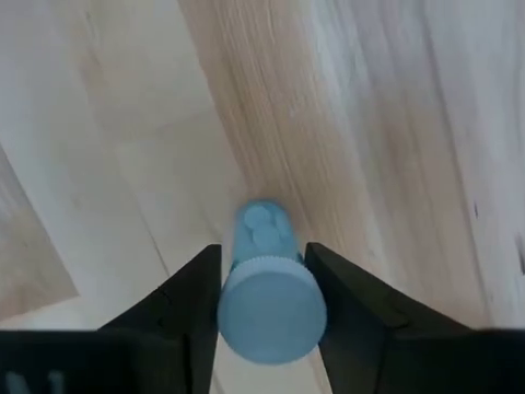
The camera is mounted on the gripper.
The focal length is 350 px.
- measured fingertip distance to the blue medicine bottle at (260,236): 0.8 centimeters
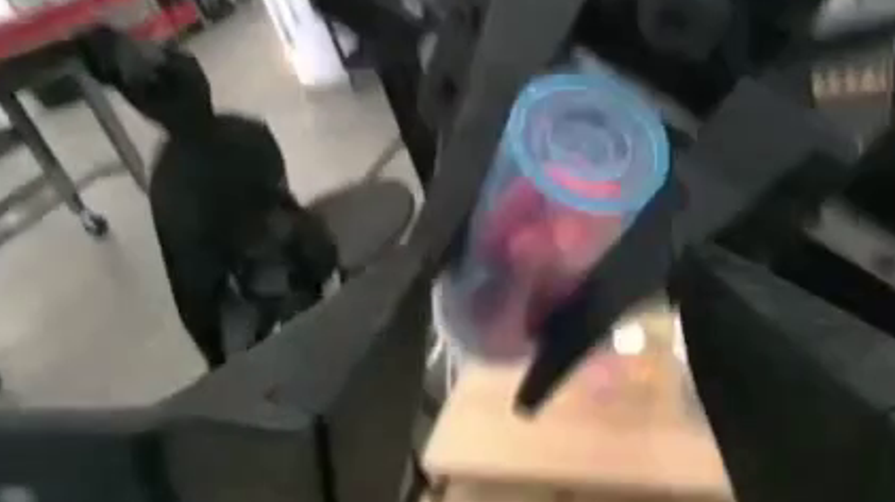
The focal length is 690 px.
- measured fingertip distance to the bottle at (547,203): 2.6 centimeters
